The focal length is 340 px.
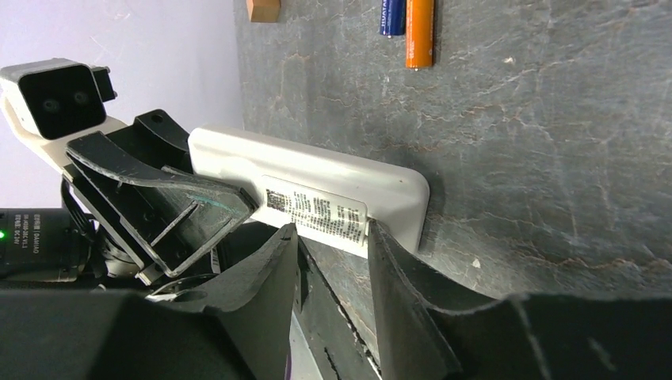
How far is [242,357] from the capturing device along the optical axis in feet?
0.198

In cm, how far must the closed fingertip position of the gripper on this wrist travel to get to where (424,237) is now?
4.5

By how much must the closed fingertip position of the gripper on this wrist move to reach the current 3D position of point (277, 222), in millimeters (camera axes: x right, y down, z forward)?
(-28, -1, 26)

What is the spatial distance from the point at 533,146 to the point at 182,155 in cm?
19.8

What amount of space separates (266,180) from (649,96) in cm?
13.8

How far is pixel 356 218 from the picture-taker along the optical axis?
0.152m

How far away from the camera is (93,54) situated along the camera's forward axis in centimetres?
52.8

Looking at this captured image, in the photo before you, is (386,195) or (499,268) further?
(386,195)

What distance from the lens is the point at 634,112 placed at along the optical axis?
0.078 m

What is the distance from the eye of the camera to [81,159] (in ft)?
0.638

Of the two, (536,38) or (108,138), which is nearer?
(536,38)

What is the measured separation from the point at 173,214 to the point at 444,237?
154mm

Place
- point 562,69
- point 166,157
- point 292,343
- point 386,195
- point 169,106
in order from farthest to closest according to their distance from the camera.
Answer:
point 169,106, point 292,343, point 166,157, point 386,195, point 562,69

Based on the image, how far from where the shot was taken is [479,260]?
5.15 inches

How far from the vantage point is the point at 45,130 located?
0.685 feet

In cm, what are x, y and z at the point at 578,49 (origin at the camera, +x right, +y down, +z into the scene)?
(6.3, -3.6, 8.7)

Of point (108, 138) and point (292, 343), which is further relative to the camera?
point (292, 343)

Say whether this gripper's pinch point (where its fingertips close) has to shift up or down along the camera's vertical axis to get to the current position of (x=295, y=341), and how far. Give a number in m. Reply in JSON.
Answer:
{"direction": "down", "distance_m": 0.183}

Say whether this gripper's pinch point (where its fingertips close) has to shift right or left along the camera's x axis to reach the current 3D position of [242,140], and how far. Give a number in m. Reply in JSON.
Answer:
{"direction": "left", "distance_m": 0.044}

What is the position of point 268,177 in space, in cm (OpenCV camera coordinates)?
(-3.2, -0.6, 16.6)

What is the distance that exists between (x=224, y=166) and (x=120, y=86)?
0.508 metres

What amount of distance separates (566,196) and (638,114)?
27mm

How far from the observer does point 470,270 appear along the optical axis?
0.446ft

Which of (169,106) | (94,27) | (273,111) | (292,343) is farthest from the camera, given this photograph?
(169,106)

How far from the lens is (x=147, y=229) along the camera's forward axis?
0.677ft

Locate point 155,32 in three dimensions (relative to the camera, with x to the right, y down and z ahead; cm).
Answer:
(-28.7, -25.5, 54.6)

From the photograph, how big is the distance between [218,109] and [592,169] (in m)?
0.632
